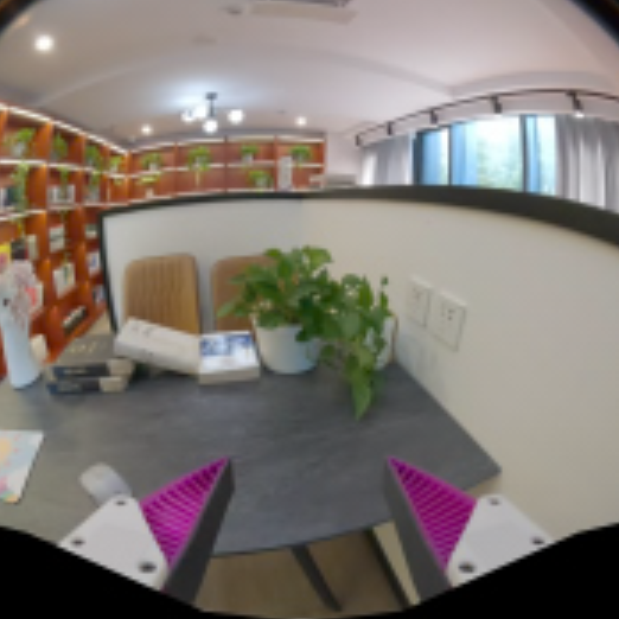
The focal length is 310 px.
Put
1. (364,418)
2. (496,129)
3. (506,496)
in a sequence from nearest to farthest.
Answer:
1. (506,496)
2. (364,418)
3. (496,129)

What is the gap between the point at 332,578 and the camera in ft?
2.559

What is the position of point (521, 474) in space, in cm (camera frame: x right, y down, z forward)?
(34.4, 25.2, 35.4)

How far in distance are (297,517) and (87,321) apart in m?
3.484

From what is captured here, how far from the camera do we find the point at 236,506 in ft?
1.176

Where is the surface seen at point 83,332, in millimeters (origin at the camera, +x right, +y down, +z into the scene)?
(-2370, 179, 2633)

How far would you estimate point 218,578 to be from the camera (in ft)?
2.439

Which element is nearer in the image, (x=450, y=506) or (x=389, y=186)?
(x=450, y=506)

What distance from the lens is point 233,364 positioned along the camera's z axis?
68.1 cm

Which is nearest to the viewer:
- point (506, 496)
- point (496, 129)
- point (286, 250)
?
point (506, 496)

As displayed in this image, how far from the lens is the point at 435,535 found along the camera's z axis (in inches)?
3.00

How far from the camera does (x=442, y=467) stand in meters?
0.427

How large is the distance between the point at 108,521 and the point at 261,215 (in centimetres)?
167.0

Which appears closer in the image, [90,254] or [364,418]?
[364,418]

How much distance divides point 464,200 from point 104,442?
785 millimetres

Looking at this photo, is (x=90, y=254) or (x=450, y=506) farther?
(x=90, y=254)

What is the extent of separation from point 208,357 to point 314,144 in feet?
15.440

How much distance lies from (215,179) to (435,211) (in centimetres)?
450.2

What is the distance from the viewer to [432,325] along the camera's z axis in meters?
0.621

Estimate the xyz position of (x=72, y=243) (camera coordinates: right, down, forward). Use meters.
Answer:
(-2.509, -0.784, 2.550)

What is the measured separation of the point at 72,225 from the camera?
249.6cm

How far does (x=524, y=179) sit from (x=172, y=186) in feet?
14.842

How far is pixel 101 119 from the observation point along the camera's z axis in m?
2.347
